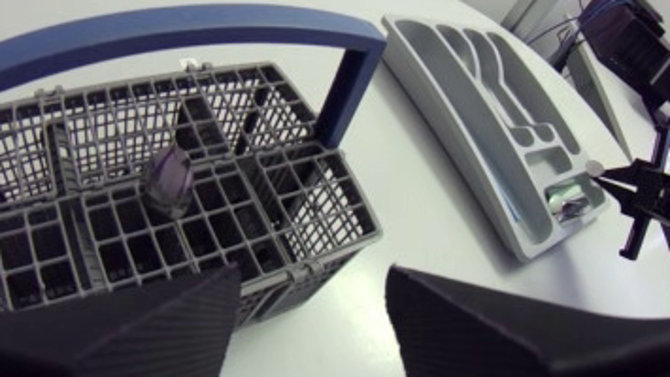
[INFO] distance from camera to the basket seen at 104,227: 0.188 meters.
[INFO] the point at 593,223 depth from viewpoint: 0.574 meters.
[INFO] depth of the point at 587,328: 0.053 meters.
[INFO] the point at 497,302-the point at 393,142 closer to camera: The point at 497,302.
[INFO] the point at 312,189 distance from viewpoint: 0.242 meters.
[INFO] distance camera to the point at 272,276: 0.204 meters.
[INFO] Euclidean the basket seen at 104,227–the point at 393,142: 0.354 meters.
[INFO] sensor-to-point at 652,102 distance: 1.162 meters.
